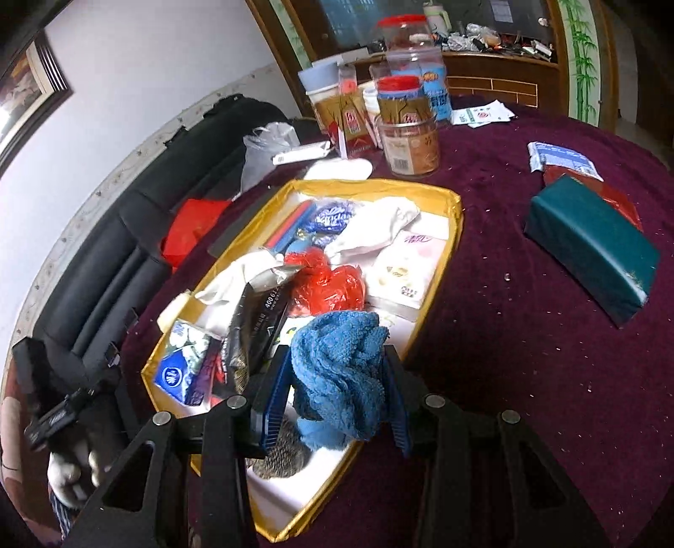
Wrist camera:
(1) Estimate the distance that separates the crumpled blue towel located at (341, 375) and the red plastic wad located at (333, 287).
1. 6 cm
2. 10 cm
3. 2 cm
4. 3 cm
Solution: 2
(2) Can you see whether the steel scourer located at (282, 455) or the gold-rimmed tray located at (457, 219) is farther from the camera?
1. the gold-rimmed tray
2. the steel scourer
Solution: 1
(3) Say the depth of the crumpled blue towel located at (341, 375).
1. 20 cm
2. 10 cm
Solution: 2
